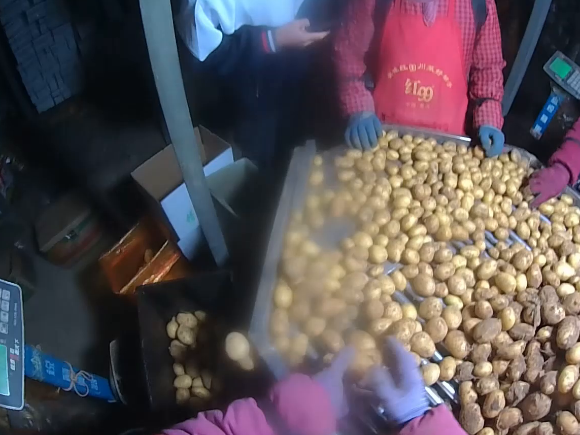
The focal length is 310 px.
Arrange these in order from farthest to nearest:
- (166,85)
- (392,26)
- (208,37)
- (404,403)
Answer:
(392,26)
(208,37)
(166,85)
(404,403)

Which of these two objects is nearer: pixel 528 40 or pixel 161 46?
pixel 161 46

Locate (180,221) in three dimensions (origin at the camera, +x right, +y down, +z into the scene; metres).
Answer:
(-0.485, 0.020, 1.320)

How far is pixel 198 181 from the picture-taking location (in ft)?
2.123

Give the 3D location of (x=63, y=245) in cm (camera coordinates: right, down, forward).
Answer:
(-142.8, 18.3, 157.0)

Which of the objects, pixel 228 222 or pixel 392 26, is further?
pixel 228 222

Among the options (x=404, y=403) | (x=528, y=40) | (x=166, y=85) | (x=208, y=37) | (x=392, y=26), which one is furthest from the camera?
(x=528, y=40)

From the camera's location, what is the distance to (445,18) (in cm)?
67.2

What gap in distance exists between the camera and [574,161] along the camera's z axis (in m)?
0.590

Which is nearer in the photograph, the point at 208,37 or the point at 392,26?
the point at 208,37

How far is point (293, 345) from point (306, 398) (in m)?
0.180

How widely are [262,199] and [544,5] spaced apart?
1.620 m

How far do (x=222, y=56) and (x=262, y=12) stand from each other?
16.5 cm

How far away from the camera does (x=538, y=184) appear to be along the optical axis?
665 millimetres

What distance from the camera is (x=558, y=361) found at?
337 mm

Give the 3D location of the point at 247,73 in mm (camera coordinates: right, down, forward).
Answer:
(-133, -417, 845)

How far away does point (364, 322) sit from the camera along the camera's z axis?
55.0cm

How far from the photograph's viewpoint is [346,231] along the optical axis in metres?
0.695

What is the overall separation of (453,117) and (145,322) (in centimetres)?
107.8

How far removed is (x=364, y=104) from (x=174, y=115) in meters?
0.618

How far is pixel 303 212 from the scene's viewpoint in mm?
754

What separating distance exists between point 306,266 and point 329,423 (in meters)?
0.344

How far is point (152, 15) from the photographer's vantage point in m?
0.352
